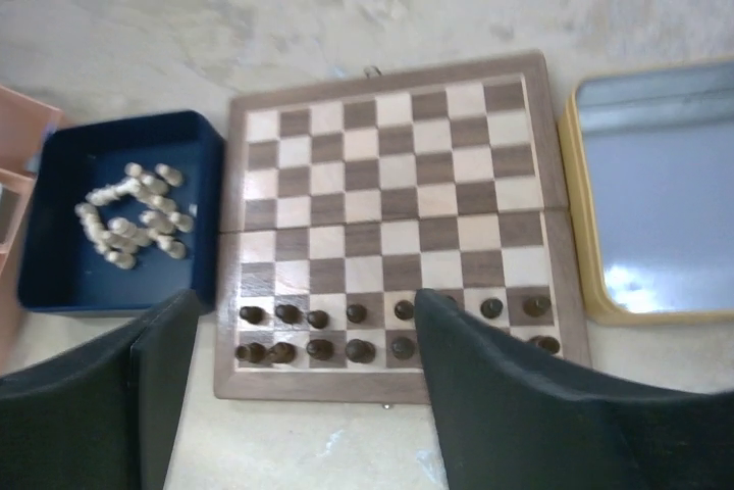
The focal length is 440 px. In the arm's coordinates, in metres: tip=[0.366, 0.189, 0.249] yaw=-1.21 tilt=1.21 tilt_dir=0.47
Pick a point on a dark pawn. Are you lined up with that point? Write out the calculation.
Dark pawn: at (360, 351)
Where the gripper would land if lowered straight down: (380, 350)
Gap right in the picture ~ -0.013 m
Gap up in the picture ~ -0.001 m
Picture right, in the arm's axes = (cos(yaw), sin(yaw)) = (cos(-1.21), sin(-1.21)) = (0.353, -0.936)
Picture up, in the arm's axes = (-sin(yaw), cos(yaw)) = (0.936, 0.353)
Move = gap right * picture right + gap up * picture up = -0.013 * (0.353, -0.936) + (-0.001) * (0.936, 0.353) = (-0.006, 0.012) m
Target = tip + move = (0.366, 0.189) + (-0.006, 0.012) = (0.360, 0.201) m
Distance to move = sqrt((-0.006)**2 + 0.012**2) = 0.013 m
Lined up (within 0.02 m)? 0.013 < 0.02, so yes
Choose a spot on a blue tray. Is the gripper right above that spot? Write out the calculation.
Blue tray: at (74, 285)
Where the gripper would land if lowered straight down: (380, 350)
Gap right in the picture ~ -0.314 m
Gap up in the picture ~ 0.074 m
Picture right, in the arm's axes = (cos(yaw), sin(yaw)) = (cos(-1.21), sin(-1.21)) = (0.353, -0.936)
Picture up, in the arm's axes = (-sin(yaw), cos(yaw)) = (0.936, 0.353)
Move = gap right * picture right + gap up * picture up = -0.314 * (0.353, -0.936) + 0.074 * (0.936, 0.353) = (-0.042, 0.320) m
Target = tip + move = (0.366, 0.189) + (-0.042, 0.320) = (0.324, 0.509) m
Distance to move = sqrt((-0.042)**2 + 0.320**2) = 0.323 m
Lined up (within 0.02 m)? 0.323 >= 0.02, so no
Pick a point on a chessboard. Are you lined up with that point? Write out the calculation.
Chessboard: at (396, 186)
Where the gripper would land if lowered straight down: (380, 350)
Gap right in the picture ~ 0.021 m
Gap up in the picture ~ 0.135 m
Picture right, in the arm's axes = (cos(yaw), sin(yaw)) = (cos(-1.21), sin(-1.21)) = (0.353, -0.936)
Picture up, in the arm's axes = (-sin(yaw), cos(yaw)) = (0.936, 0.353)
Move = gap right * picture right + gap up * picture up = 0.021 * (0.353, -0.936) + 0.135 * (0.936, 0.353) = (0.134, 0.028) m
Target = tip + move = (0.366, 0.189) + (0.134, 0.028) = (0.500, 0.217) m
Distance to move = sqrt(0.134**2 + 0.028**2) = 0.137 m
Lined up (within 0.02 m)? 0.137 >= 0.02, so no
